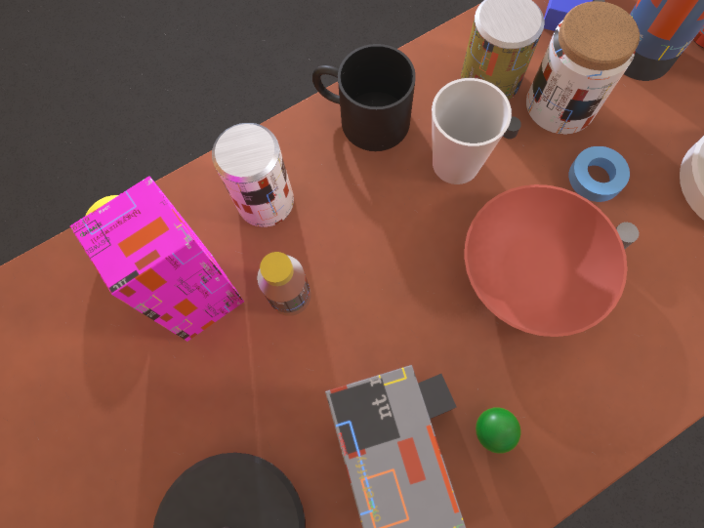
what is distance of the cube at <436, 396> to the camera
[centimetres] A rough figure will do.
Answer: 56 cm.
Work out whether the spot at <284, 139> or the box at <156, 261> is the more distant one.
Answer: The spot at <284, 139>.
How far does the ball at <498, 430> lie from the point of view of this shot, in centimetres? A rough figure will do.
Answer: 54 cm.
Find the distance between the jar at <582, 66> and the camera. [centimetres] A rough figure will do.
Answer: 57 cm.
